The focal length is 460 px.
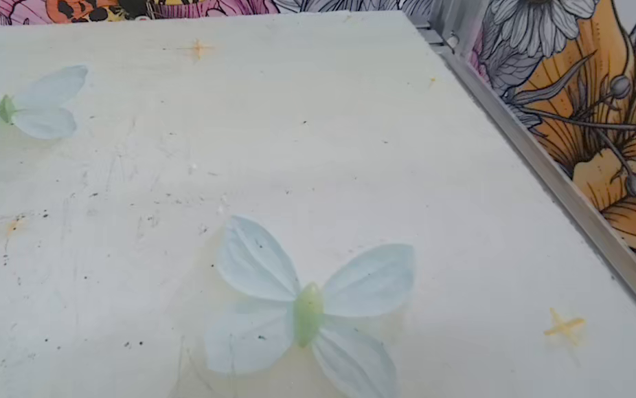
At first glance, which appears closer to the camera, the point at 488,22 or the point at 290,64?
the point at 290,64

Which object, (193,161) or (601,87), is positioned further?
(601,87)

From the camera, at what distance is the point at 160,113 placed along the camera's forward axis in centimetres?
30.8

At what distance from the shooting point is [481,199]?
0.290 meters

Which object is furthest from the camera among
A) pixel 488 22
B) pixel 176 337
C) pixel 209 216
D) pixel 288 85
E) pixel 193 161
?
pixel 488 22

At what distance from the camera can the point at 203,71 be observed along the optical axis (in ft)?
1.132

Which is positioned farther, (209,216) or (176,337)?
(209,216)

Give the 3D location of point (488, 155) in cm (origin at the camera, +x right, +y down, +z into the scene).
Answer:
(11.2, -2.8, 31.8)

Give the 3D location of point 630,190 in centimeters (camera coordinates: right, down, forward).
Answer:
(21.6, -0.7, 34.2)

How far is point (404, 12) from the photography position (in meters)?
0.482

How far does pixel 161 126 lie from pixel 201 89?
0.046 metres

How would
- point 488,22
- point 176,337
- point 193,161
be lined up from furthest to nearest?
point 488,22, point 193,161, point 176,337

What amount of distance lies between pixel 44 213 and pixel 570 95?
1.258 feet

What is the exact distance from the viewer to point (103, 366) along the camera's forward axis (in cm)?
19.5

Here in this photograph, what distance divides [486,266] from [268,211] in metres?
0.121

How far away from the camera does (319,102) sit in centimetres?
33.6

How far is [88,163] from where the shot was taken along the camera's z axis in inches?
10.65

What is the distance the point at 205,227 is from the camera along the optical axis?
0.821 feet

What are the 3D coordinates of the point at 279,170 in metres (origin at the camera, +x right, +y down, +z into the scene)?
(-0.026, -0.017, 0.286)

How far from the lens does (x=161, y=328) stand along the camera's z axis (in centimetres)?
21.0

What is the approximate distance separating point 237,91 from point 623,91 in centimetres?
27.1

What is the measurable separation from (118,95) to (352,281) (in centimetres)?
20.8

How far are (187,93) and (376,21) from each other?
0.649 feet
